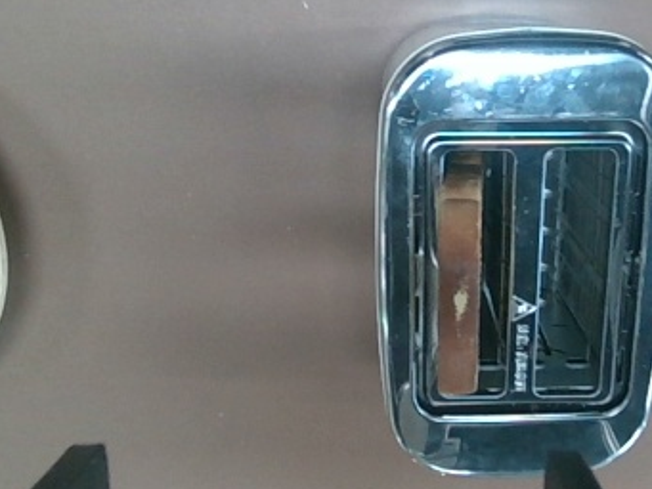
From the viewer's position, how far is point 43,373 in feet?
2.088

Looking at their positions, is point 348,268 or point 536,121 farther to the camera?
point 348,268

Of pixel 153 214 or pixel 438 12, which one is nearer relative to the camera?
pixel 438 12

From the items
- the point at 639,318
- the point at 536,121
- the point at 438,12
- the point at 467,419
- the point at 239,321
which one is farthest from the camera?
the point at 239,321

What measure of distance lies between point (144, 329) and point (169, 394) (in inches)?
2.37

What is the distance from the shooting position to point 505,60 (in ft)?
1.153

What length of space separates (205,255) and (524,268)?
11.28 inches

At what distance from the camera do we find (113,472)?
65.9 cm

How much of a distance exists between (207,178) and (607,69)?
321 mm

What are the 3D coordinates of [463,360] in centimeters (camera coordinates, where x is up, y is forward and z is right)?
(-6.2, 39.9, 7.5)

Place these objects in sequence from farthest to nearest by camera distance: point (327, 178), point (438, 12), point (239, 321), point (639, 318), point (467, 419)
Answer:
1. point (239, 321)
2. point (327, 178)
3. point (438, 12)
4. point (467, 419)
5. point (639, 318)

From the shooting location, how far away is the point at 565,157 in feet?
1.222

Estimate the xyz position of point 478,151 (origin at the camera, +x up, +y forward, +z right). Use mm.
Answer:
(48, 375, 79)

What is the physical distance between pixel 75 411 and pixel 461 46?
18.27 inches

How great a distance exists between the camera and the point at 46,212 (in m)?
0.593

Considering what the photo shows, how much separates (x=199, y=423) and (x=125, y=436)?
0.066 metres

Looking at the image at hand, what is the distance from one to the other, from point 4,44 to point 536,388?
0.444 m

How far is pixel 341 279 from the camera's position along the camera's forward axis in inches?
23.17

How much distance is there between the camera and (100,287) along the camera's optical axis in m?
0.608

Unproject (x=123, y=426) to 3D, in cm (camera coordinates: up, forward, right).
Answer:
(-15.2, 64.5, -16.9)

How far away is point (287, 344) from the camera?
0.610 m

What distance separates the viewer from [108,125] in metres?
0.566

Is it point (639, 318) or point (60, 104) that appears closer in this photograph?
point (639, 318)
